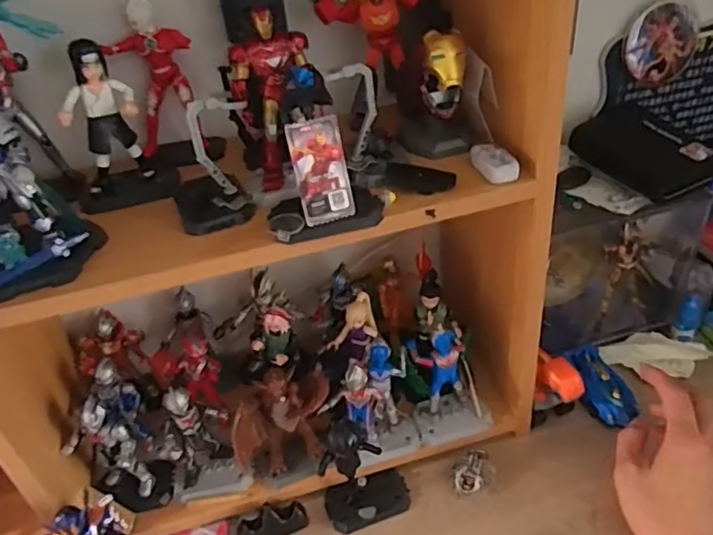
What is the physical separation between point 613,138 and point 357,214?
317 mm

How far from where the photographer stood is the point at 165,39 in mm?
411

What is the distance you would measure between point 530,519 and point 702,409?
0.509ft

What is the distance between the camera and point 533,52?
34.5 cm

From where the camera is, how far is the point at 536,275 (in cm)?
41.5

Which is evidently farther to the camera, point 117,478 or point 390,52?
point 117,478

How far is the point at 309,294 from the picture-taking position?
0.563 metres

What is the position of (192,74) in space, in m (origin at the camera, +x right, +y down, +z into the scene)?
(-0.124, -0.147, 0.451)

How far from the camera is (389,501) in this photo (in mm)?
485

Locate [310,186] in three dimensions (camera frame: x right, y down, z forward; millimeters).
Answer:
(-27, -46, 341)

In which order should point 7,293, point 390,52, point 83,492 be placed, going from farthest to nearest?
1. point 83,492
2. point 390,52
3. point 7,293

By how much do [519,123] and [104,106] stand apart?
0.876 ft

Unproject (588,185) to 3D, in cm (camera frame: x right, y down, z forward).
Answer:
(20.5, -7.3, 52.4)

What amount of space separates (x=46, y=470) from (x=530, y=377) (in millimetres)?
374

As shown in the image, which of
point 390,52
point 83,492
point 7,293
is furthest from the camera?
point 83,492

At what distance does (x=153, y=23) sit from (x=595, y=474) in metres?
0.485

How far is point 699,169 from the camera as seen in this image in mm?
480

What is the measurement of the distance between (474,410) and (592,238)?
23.9 cm

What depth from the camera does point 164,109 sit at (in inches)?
17.71

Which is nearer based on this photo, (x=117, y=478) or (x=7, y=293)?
(x=7, y=293)

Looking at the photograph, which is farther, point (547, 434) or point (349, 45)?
point (547, 434)

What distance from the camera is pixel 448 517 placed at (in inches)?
18.79

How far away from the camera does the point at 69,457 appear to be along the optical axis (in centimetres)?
47.2
